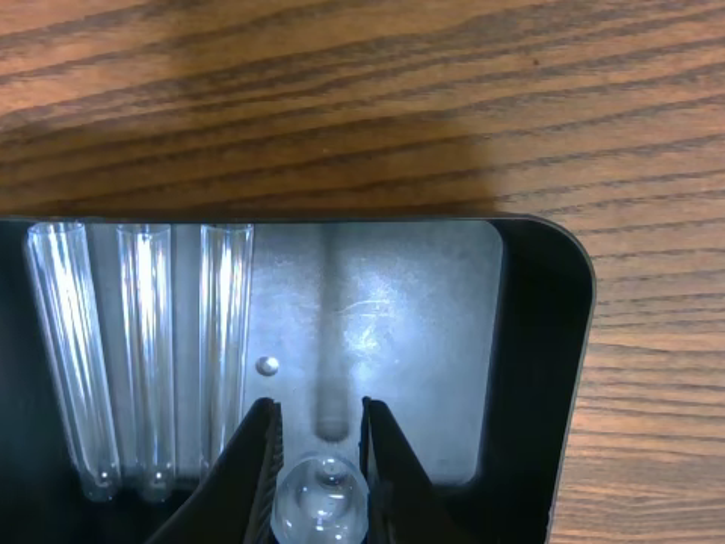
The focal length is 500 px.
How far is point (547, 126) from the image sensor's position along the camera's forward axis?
16.1 centimetres

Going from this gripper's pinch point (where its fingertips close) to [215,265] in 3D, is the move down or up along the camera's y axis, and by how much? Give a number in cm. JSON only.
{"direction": "up", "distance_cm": 3.2}

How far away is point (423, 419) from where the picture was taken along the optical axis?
0.19 metres

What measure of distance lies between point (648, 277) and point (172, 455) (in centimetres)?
19.0

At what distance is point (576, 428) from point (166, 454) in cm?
16.1

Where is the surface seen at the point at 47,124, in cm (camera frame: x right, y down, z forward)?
(-10.3, -4.8, 15.3)

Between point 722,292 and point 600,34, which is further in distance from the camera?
point 722,292

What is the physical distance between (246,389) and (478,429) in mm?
90

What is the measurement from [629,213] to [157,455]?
0.20 metres

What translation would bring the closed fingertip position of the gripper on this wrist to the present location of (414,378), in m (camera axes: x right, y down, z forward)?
(0.026, 0.010, 0.088)

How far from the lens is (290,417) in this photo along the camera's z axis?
0.611 feet

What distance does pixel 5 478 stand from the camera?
159mm

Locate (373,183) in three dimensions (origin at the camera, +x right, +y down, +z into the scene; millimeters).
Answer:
(3, -29, 163)

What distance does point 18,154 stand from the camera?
156mm

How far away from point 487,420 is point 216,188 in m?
0.13

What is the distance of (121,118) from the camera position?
6.04 inches

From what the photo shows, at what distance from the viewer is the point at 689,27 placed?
15.4 centimetres

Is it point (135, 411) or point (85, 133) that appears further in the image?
point (135, 411)

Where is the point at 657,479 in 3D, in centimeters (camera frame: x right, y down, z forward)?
(11.7, 8.3, 20.4)

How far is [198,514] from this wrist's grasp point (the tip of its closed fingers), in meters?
0.04

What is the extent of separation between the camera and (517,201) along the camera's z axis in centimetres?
16.7

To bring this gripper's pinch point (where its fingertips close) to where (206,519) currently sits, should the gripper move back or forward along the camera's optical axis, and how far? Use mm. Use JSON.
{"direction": "back", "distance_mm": 36}

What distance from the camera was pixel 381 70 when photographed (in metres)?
0.15

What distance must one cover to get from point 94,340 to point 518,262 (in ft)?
0.50

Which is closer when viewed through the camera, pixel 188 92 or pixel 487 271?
pixel 188 92
